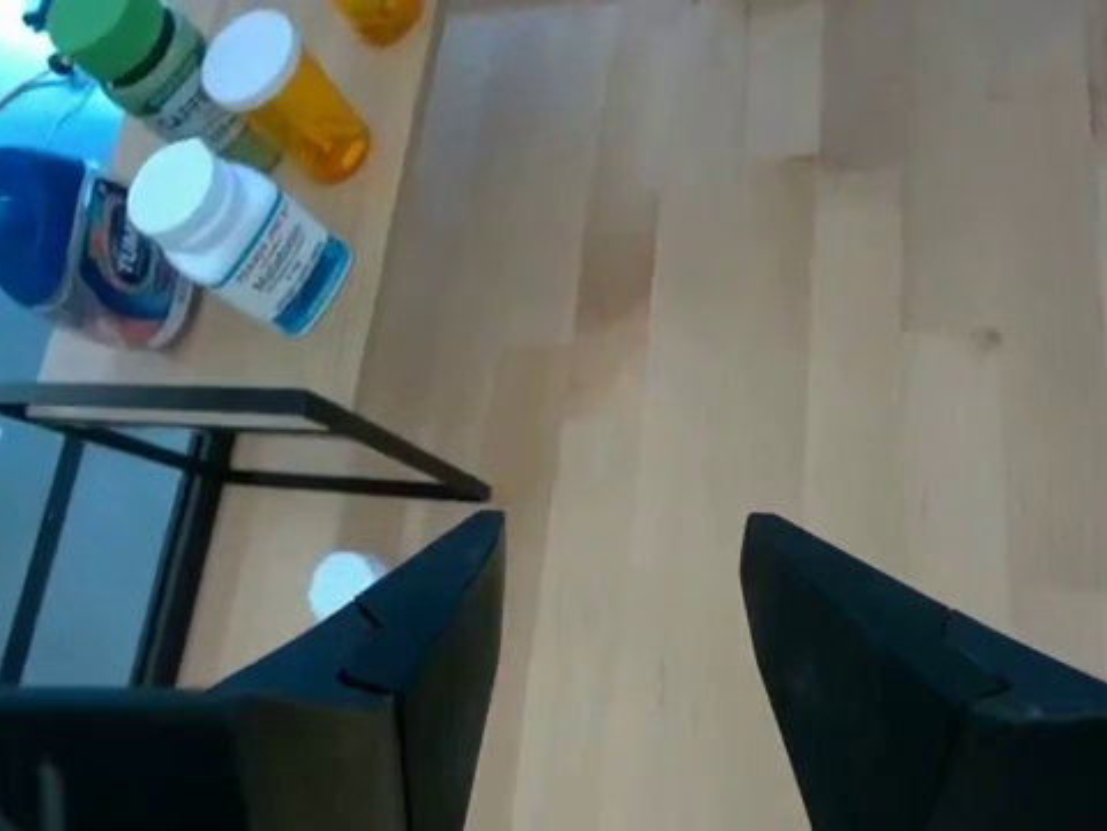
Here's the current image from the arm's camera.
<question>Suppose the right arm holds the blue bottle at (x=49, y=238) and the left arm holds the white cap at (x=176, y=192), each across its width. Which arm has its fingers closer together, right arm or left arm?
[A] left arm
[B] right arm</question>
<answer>A</answer>
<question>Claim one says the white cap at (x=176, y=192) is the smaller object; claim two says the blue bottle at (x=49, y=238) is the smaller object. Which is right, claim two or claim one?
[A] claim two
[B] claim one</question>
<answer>B</answer>
